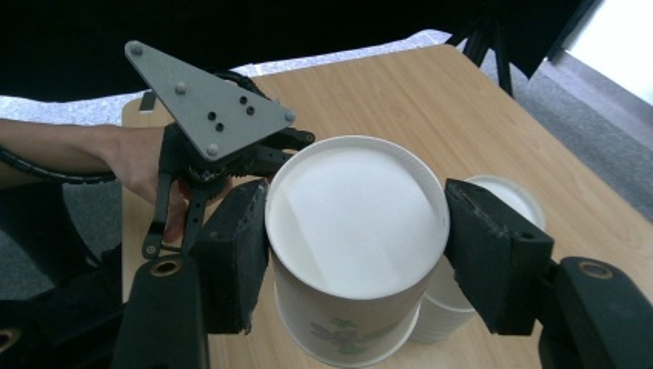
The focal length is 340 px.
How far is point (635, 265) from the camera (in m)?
0.373
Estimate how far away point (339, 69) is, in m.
0.583
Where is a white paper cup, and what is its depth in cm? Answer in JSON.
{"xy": [354, 246], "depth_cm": 8.6}
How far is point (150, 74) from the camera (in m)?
0.170
